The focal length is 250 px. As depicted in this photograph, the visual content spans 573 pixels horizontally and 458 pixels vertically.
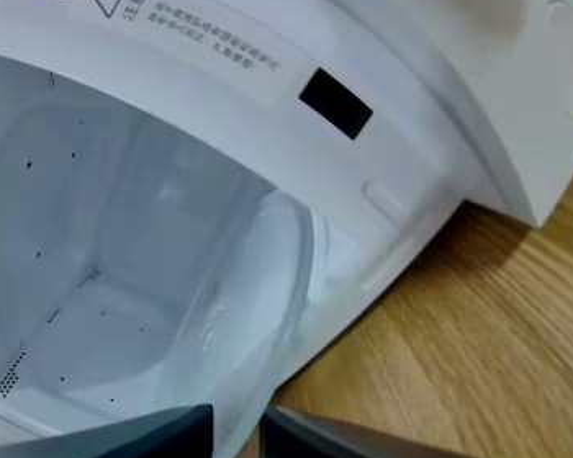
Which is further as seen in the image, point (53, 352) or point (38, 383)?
point (53, 352)

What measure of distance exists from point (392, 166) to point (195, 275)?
0.33 metres

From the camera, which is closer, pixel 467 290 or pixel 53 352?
pixel 467 290

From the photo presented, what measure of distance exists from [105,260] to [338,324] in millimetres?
356

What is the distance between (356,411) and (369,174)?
0.10 m

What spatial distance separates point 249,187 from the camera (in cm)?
31.9

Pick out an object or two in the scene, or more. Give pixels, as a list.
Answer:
- clear turntable plate (254, 316)

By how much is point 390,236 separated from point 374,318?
0.173ft

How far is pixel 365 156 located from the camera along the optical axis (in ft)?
0.27

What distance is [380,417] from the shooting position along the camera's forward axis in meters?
0.09

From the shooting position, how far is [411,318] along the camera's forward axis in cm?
10.7

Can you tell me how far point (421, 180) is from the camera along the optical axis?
0.290ft

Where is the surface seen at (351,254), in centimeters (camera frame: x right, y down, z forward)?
(2.5, 0.9, 9.5)

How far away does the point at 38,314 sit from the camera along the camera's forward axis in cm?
17.6

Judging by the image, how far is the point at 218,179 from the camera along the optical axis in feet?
1.01

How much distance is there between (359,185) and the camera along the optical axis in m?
0.09

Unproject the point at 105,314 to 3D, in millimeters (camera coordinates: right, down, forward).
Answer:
(-246, 109, 267)

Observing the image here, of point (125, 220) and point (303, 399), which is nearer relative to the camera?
point (303, 399)
